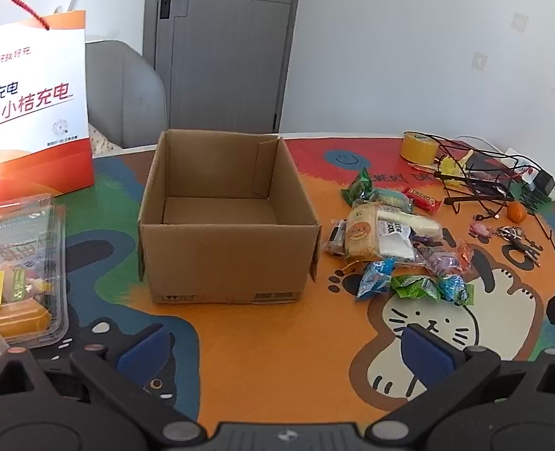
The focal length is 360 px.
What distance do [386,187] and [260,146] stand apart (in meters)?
0.26

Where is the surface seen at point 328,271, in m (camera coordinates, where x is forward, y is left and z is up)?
(0.406, -0.059, -0.053)

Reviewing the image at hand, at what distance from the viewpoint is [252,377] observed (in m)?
0.28

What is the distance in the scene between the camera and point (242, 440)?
5.5 centimetres

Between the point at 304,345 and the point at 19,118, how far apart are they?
17.73 inches

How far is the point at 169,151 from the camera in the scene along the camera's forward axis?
44.0 cm

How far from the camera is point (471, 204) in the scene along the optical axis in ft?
1.99

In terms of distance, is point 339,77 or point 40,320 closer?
point 40,320

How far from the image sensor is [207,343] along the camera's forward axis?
30.6 centimetres

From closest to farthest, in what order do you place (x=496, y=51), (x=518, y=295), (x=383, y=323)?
(x=383, y=323), (x=518, y=295), (x=496, y=51)

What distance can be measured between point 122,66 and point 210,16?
1066 mm

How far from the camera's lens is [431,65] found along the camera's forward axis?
1080mm

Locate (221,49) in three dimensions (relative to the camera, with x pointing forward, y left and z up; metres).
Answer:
(1.860, 0.325, 1.019)

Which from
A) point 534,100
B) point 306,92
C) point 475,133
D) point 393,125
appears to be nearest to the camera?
point 534,100

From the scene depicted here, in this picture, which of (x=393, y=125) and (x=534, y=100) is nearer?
(x=534, y=100)

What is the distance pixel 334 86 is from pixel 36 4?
5.361 ft

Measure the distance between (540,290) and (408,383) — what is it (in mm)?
309

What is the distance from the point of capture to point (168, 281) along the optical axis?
30.8cm

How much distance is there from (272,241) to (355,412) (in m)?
0.16

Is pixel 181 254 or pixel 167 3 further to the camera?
pixel 167 3

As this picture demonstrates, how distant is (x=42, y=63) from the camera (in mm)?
350

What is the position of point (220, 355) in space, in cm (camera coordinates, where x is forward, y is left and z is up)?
(29.7, 5.1, -11.4)

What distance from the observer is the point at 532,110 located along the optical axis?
76.2 centimetres
